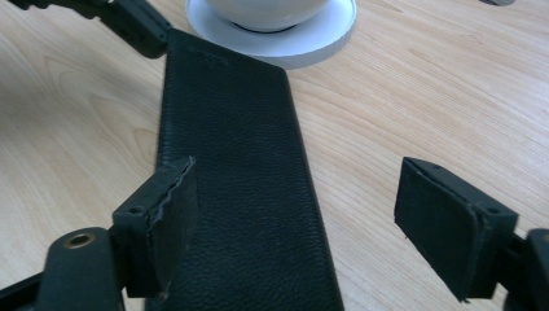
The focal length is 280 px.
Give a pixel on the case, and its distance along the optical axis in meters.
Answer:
(238, 161), 0.153 meters

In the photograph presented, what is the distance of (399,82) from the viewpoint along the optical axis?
24.2cm

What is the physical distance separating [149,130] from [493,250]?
0.681ft

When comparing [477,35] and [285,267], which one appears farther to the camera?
[477,35]

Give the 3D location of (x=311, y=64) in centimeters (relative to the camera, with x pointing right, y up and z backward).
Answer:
(3.3, 8.1, -25.0)

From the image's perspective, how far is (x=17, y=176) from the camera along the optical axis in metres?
0.186

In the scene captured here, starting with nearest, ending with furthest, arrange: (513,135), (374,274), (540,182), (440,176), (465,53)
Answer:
(440,176) → (374,274) → (540,182) → (513,135) → (465,53)

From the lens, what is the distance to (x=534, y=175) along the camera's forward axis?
0.196 m

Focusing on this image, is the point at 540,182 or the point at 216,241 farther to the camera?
the point at 540,182

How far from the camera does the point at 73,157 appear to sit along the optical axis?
0.195 meters

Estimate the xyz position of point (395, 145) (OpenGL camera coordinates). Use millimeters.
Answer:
(90, 7, -207)

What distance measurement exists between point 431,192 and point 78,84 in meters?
0.267

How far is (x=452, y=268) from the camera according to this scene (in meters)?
0.071

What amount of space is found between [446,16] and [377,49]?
102 mm

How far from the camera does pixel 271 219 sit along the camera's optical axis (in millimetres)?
141

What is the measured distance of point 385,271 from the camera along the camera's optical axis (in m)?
0.162

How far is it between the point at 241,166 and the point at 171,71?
0.069 m

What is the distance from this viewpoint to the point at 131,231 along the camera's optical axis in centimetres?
6.2
